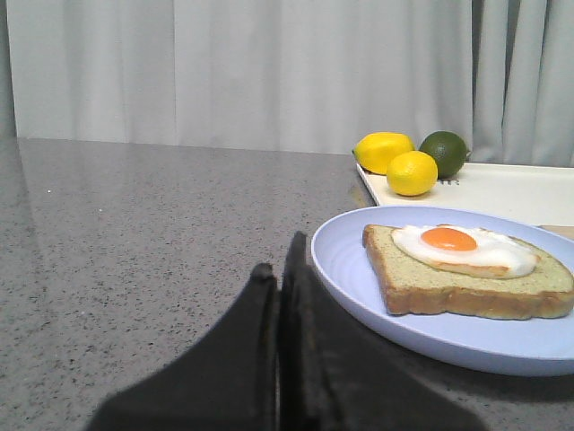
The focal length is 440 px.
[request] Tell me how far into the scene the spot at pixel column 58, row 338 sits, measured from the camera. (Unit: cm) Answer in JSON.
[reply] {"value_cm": 26.7}
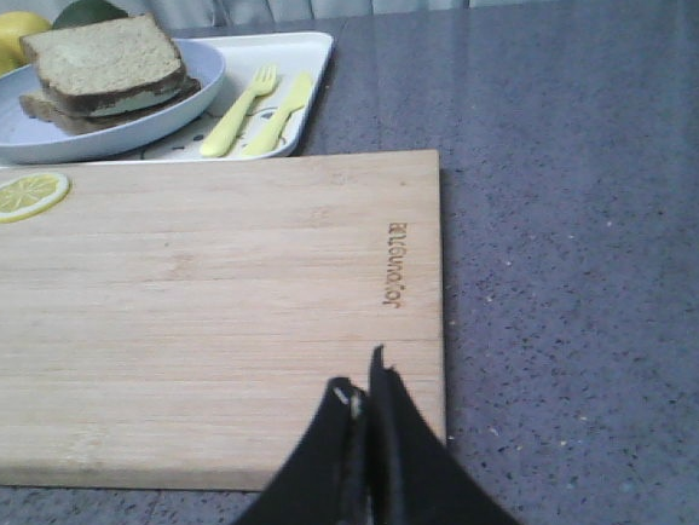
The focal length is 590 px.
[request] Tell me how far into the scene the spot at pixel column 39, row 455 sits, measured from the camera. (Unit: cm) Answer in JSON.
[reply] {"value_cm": 24.4}
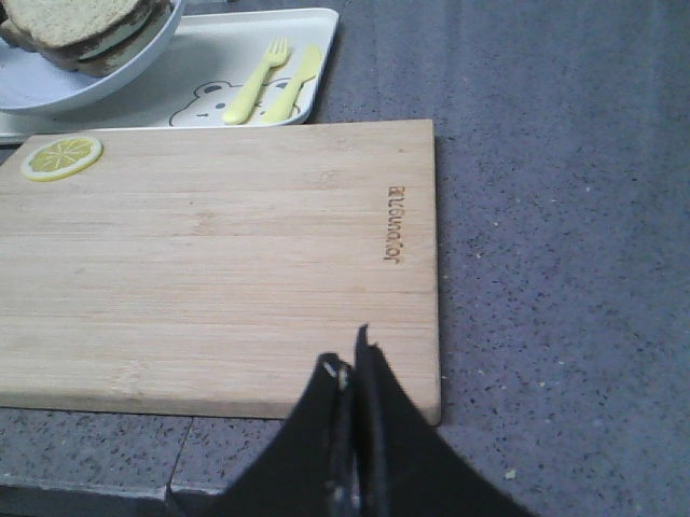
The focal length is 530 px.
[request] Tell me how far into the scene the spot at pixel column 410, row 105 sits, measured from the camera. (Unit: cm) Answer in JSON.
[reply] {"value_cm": 45.3}
